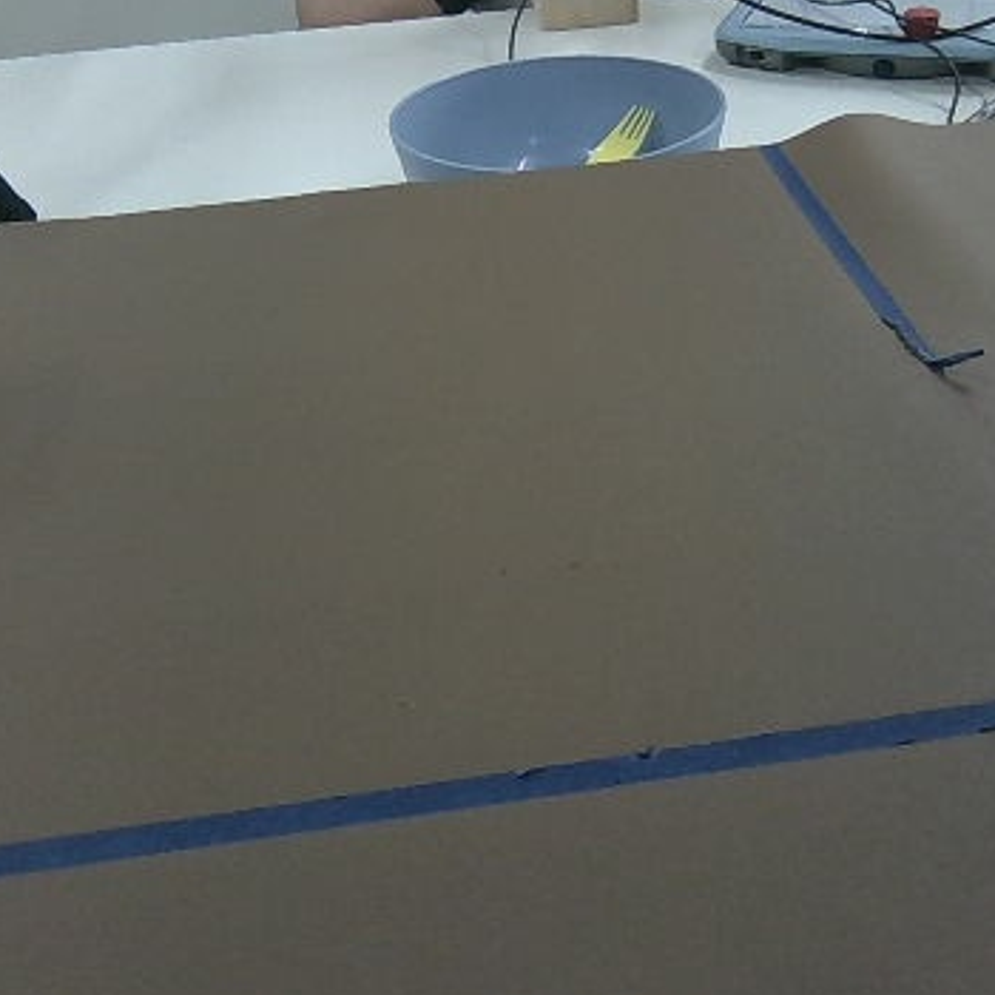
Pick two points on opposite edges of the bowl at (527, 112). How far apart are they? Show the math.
True span ≈ 19.7 cm
Opposite edges: (390, 129), (724, 94)
Apparent span = √((724 − 390)² + (129 − 94)²) = 336 px
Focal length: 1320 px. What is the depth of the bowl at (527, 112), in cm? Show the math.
Depth = focal length × true span / apparent span = 1320 × 19.7 / 336 = 77.4 cm
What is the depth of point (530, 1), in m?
1.320
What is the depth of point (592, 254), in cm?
58.6
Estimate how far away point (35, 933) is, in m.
0.300
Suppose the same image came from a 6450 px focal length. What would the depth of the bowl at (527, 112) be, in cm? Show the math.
Depth = focal length × true span / apparent span = 6450 × 19.7 / 336 = 378.2 cm
